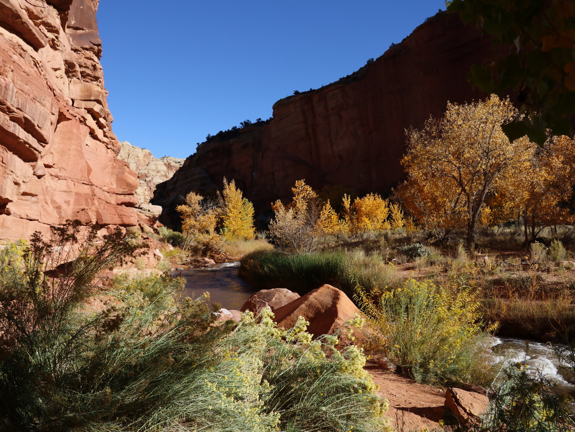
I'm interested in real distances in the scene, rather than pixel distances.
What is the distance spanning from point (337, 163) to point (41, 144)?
39.6m

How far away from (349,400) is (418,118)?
40506 mm

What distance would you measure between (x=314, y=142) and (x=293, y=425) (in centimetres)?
4630

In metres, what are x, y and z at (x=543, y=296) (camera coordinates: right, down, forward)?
(5.26, 1.65, 6.84)

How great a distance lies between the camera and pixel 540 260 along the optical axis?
389 inches

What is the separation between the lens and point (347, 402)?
249 centimetres

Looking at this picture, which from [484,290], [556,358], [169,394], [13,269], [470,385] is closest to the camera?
[169,394]

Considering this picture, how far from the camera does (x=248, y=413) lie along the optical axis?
199 centimetres

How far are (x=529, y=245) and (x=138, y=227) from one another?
1545 cm

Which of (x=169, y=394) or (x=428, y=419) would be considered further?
(x=428, y=419)

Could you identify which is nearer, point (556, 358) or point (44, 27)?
point (556, 358)

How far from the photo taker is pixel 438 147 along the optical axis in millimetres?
13164

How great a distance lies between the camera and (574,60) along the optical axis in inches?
38.5

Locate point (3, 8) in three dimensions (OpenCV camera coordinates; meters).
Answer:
(-6.02, -4.39, 7.04)

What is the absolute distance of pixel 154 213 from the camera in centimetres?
2035

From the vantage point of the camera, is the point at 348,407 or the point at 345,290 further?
the point at 345,290

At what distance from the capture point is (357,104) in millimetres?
42040

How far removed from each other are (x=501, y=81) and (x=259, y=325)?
2.42 meters

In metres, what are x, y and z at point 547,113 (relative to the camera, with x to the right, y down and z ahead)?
(0.84, -0.33, 1.08)

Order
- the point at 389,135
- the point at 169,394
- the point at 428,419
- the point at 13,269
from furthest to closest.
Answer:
the point at 389,135 → the point at 428,419 → the point at 13,269 → the point at 169,394

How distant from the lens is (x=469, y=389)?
146 inches

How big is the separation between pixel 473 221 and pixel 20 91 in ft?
47.9

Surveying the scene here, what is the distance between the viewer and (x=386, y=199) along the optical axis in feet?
113
